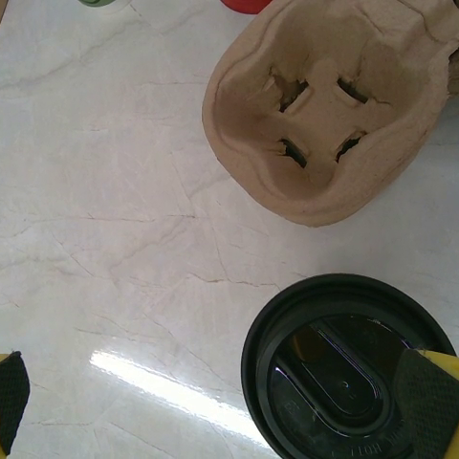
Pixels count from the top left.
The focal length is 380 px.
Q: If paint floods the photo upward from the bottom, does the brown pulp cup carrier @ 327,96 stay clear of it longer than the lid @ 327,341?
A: yes
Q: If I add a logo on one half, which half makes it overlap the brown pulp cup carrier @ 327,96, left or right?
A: right
